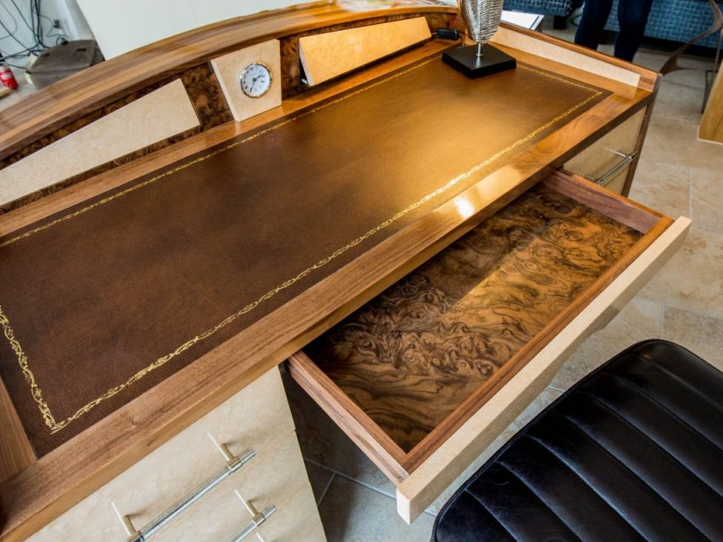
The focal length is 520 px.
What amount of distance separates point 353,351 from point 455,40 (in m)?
0.94

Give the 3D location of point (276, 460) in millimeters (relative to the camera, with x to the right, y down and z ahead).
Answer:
(-128, 284, 758)

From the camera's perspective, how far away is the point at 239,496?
0.72 m

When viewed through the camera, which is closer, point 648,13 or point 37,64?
point 648,13

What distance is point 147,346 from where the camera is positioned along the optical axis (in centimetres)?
61

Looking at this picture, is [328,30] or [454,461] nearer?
[454,461]

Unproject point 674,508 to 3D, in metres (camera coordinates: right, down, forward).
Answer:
(0.41, 0.31, 0.73)

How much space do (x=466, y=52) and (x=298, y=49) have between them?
1.33ft

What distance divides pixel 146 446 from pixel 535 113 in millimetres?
919

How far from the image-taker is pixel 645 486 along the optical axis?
75 centimetres

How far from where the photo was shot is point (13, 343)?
611 millimetres

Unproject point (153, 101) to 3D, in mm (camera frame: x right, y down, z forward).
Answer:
(-381, -309, 921)

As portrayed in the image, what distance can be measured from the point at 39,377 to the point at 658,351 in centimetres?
94

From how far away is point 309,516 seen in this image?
0.90 metres

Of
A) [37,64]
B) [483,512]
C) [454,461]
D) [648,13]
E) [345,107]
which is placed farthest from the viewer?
[37,64]

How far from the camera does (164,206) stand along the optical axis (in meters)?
0.83

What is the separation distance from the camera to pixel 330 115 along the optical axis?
1071 mm

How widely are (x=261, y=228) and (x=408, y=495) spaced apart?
434mm

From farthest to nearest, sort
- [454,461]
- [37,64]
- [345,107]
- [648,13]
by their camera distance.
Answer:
1. [37,64]
2. [648,13]
3. [345,107]
4. [454,461]

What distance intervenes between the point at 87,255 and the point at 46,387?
0.25m

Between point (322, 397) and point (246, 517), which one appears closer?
point (322, 397)

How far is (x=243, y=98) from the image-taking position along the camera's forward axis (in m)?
1.03

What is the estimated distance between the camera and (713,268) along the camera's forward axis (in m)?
1.84
